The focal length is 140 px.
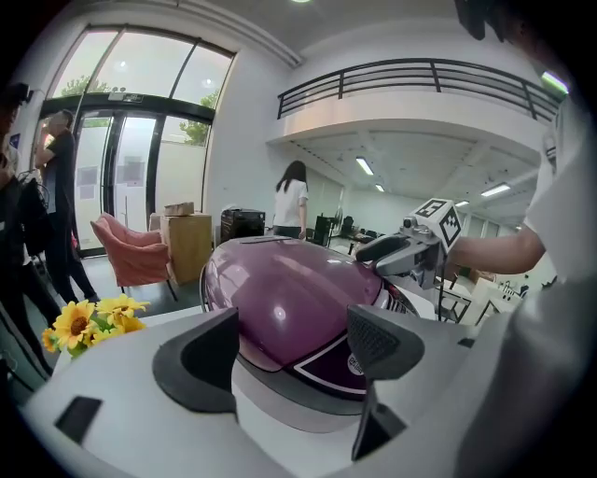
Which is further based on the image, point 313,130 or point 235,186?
point 235,186

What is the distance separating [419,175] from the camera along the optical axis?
308.3cm

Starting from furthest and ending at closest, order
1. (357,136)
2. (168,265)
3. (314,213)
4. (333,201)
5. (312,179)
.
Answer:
(333,201) → (314,213) → (312,179) → (357,136) → (168,265)

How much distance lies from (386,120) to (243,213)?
2.44m

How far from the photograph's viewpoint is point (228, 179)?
2.58 metres

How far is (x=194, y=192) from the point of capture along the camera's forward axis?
7.772 ft

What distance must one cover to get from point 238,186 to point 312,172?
2.63m

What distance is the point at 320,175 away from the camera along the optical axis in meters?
4.77

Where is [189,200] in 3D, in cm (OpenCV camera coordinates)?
(-206.6, -76.9, 234.8)

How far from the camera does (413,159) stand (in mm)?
2435

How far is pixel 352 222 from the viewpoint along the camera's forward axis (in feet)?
19.89

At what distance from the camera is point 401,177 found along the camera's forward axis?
3.78m

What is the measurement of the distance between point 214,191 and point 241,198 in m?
0.61

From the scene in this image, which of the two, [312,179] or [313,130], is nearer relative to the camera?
[313,130]

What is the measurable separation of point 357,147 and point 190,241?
12.311 feet

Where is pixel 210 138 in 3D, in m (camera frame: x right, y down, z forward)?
(-1.625, -1.940, 2.129)

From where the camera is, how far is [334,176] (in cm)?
527.5
